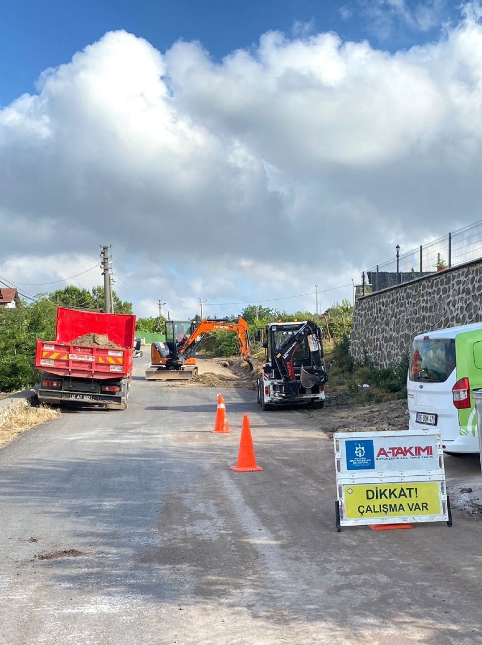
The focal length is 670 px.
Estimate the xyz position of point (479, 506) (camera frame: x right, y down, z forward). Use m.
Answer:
(2.61, 2.02, 7.31)

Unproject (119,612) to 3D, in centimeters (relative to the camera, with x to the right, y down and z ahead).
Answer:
(-84, 199, 459)

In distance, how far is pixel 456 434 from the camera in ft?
29.8

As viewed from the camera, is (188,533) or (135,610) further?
(188,533)

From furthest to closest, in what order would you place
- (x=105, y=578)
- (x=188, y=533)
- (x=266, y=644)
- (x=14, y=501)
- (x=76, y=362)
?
(x=76, y=362) → (x=14, y=501) → (x=188, y=533) → (x=105, y=578) → (x=266, y=644)

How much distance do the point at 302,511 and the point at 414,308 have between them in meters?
16.0

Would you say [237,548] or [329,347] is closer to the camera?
[237,548]

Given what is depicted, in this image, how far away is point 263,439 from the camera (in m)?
13.7

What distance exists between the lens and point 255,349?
1950 inches

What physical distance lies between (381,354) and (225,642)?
72.4 ft

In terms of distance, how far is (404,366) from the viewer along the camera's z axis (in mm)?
20688

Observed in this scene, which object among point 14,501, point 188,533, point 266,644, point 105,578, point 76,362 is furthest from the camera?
point 76,362

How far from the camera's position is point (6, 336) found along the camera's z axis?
88.6 feet

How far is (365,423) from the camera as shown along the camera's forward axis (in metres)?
15.0

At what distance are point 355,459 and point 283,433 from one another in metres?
7.89

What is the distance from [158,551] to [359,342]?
2343 centimetres

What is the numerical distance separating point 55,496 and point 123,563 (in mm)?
3144

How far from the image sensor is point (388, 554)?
19.2ft

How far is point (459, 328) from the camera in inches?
379

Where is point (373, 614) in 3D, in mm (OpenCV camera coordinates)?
(884, 1948, 4461)

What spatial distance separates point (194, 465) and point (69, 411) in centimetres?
1047

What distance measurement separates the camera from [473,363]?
9.26 metres
